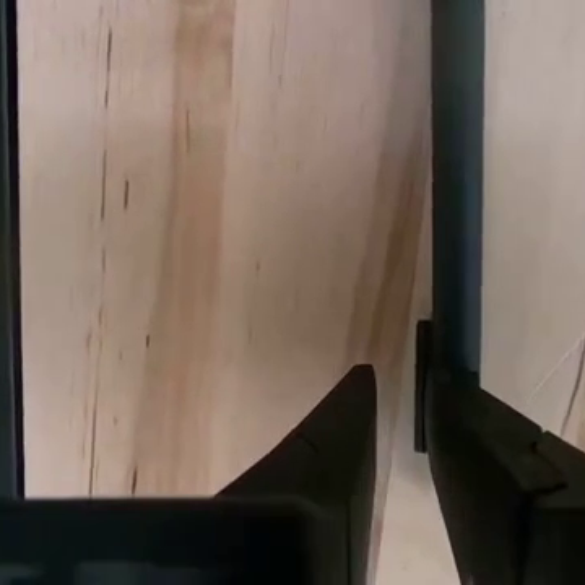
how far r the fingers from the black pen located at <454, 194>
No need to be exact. Approximately 4 centimetres.
